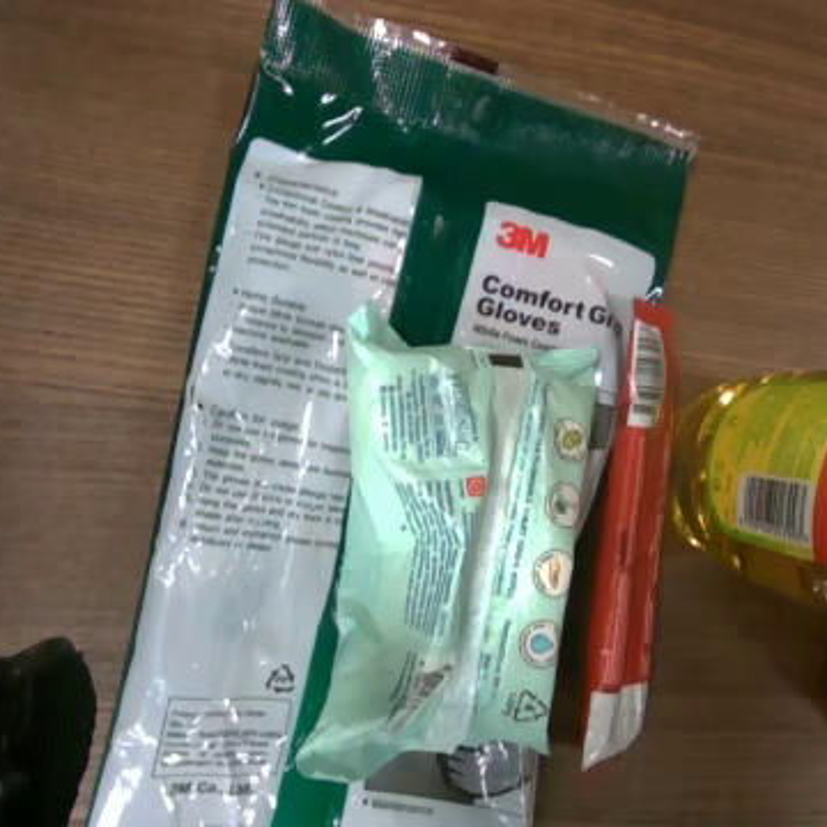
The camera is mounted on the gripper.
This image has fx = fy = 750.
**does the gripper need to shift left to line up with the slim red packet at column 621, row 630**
Nope

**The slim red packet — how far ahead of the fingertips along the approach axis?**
0.107 m

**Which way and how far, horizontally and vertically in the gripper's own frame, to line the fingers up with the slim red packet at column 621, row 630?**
0.043 m to the right; 0.089 m down

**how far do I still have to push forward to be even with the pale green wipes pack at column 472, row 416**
0.104 m

